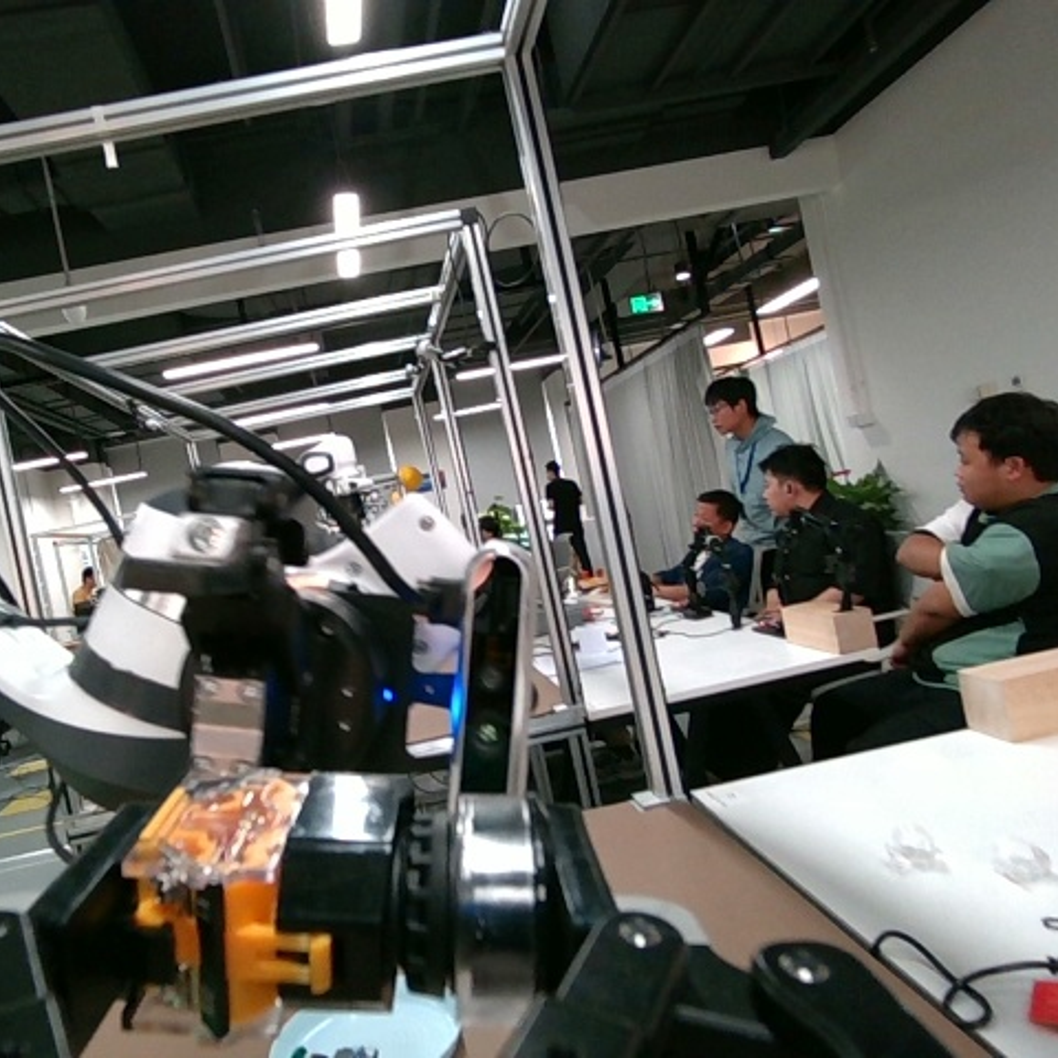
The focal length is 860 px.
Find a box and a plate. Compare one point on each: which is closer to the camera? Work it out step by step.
Box: at (1050, 693), depth ≈ 120.7 cm
Plate: at (417, 1026), depth ≈ 78.9 cm
Compare the depths: 78.9 < 120.7
Closer to the camera: plate
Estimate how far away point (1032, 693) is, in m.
1.208
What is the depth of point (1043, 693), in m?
1.207
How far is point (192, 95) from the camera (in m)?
1.232
